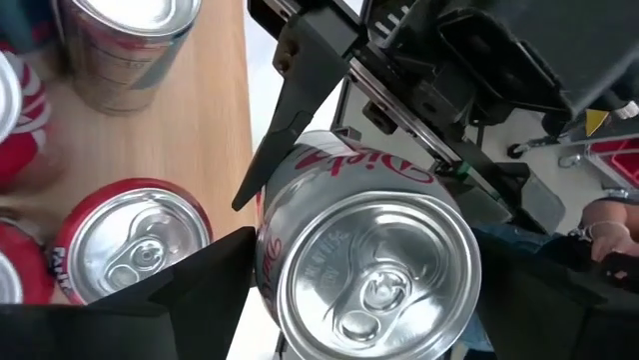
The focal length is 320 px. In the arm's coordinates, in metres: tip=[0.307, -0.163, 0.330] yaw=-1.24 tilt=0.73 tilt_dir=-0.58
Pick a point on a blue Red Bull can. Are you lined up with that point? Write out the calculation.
Blue Red Bull can: at (30, 39)
Spot straight below the gripper: (202, 221)
Error right in the image ≈ -0.100 m
Error up in the image ≈ 0.090 m
Image right, in the arm's axes = (cos(yaw), sin(yaw)) = (cos(-1.24), sin(-1.24)) = (0.325, -0.946)
Image up, in the arm's axes = (-sin(yaw), cos(yaw)) = (0.946, 0.325)
Move = error right × image right + error up × image up = -0.100 × (0.325, -0.946) + 0.090 × (0.946, 0.325) = (0.053, 0.124) m
Target = tip + move = (0.307, -0.163) + (0.053, 0.124) = (0.360, -0.039) m
Length of the move = √(0.053² + 0.124²) = 0.135 m
Lined up (within 0.02 m)? 0.135 ≥ 0.02, so no
